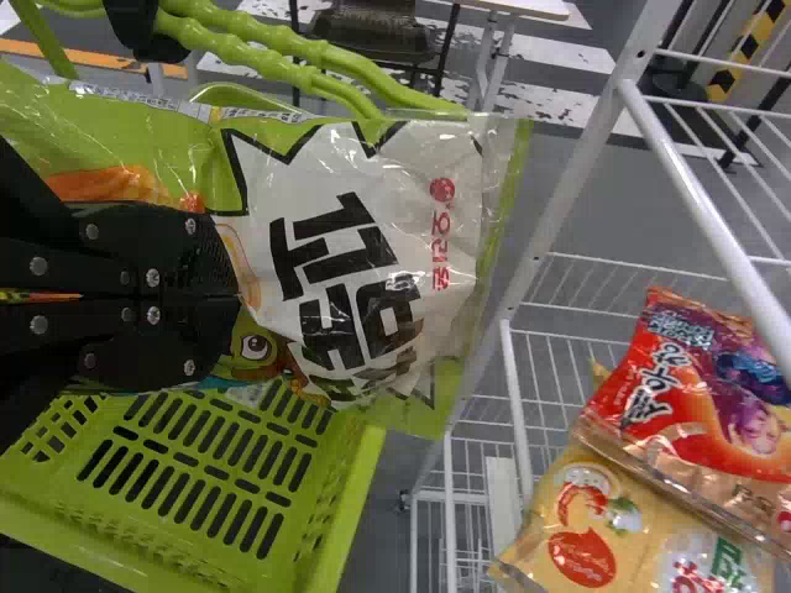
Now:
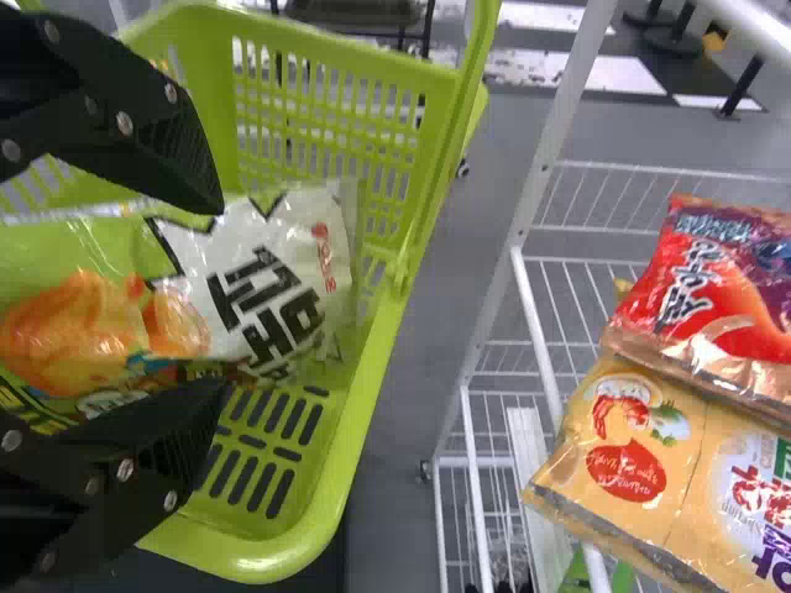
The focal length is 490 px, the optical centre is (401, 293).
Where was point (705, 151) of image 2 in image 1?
hidden
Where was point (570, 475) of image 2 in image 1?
[533, 555]
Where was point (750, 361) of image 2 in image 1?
[699, 466]
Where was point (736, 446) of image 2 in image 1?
[680, 542]
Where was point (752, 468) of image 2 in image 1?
[692, 564]
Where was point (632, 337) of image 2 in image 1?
[598, 432]
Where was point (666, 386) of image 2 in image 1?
[625, 479]
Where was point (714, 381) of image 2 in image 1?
[666, 480]
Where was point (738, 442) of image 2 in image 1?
[682, 539]
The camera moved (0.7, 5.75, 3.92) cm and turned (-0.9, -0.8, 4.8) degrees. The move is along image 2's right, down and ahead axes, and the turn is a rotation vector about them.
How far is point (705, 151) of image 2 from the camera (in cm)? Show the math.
In image 1: hidden, so can't triangulate
Estimated depth ≈ 193.2 cm
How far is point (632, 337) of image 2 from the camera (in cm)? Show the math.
In image 1: (598, 432)
Lens distortion: small
Corrected for the turn = (598, 432) rotated by (0.9, 0.8, -4.8) degrees = (616, 407)
Shift in y = 407 - 337 = 70 px
Pixels from centre = 407 - 293 = 114 px
Depth = (focal length * move down - pixels from centre * move ahead) / shift = (490 * 5.75 - 114 * 3.92) / 70 = (2817.5 - 446.88) / 70 = 2370.62 / 70 = 33.9 cm
